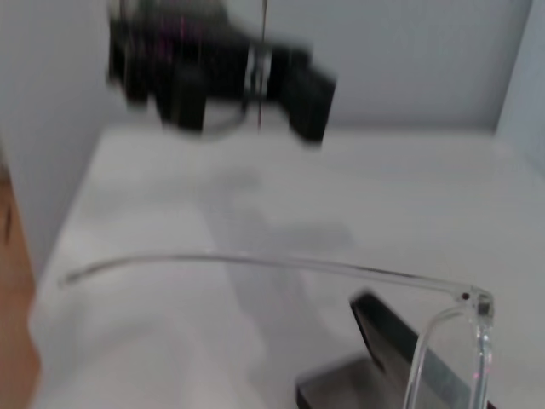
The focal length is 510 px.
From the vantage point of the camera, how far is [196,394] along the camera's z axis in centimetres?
38.3

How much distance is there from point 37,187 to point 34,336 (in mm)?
454

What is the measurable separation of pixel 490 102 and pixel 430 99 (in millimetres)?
95

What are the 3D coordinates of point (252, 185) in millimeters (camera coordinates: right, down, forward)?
(-34, -27, 676)

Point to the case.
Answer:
(375,375)

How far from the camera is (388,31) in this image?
2.434 ft

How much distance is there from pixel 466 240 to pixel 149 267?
34.8cm

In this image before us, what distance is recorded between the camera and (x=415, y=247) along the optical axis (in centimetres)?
56.8

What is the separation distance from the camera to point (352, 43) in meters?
0.745

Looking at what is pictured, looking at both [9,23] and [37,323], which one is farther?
[9,23]

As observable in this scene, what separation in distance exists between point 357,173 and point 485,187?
0.172 metres

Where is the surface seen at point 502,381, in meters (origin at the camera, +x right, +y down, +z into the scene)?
(0.177, 0.138, 0.410)

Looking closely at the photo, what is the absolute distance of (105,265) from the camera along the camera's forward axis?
0.508 m

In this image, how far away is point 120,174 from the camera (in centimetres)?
67.5

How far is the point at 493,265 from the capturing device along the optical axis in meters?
0.545

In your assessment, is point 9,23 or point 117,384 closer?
point 117,384

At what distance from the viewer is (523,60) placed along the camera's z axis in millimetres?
744

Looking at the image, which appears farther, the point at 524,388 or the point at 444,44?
the point at 444,44
